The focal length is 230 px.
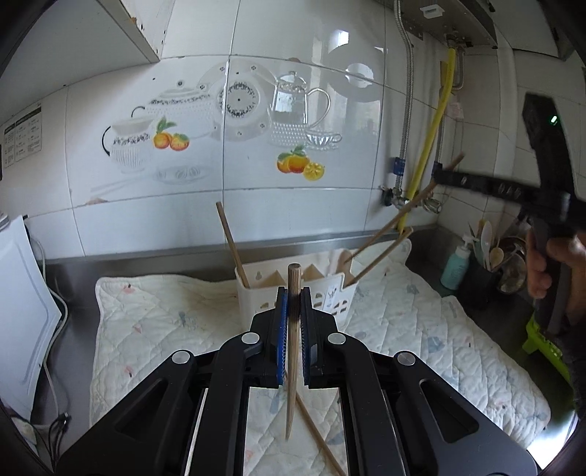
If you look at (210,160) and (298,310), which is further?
(210,160)

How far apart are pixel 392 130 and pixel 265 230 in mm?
373

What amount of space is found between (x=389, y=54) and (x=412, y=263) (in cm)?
60.1

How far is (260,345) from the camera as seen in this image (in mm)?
76

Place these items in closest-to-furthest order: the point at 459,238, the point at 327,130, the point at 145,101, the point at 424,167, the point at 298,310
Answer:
the point at 298,310, the point at 145,101, the point at 327,130, the point at 424,167, the point at 459,238

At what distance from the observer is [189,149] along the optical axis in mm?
335

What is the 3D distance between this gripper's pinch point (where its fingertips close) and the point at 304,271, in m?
0.243

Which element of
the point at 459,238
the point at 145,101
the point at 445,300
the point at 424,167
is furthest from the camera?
the point at 459,238

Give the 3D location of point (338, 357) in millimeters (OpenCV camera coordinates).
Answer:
(15, 44, 72)

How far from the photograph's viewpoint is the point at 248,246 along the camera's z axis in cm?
44.0

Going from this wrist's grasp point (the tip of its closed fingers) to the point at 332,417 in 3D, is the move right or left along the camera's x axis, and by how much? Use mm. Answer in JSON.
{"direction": "right", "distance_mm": 52}

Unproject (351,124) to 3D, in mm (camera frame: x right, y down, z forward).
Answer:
(116, -232, 416)

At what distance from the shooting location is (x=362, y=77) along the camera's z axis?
0.374m

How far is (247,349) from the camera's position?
0.237 ft

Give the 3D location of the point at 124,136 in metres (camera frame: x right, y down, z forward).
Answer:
(-0.294, -0.172, 0.275)

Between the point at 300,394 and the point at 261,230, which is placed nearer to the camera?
the point at 300,394

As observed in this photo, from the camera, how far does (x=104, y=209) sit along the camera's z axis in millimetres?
309

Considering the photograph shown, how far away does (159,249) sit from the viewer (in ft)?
1.270

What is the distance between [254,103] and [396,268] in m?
0.540

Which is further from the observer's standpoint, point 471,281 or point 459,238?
point 459,238

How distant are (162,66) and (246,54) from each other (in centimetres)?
14.7

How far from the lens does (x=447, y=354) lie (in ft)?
1.041

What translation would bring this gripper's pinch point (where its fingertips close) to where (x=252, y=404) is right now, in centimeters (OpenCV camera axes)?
(-5.9, 19.9, 11.5)

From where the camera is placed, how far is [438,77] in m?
0.424

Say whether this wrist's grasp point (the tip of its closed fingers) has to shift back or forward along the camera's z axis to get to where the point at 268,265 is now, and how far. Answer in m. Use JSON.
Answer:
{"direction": "forward", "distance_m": 0.207}

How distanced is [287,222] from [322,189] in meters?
0.100

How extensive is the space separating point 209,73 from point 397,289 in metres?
0.613
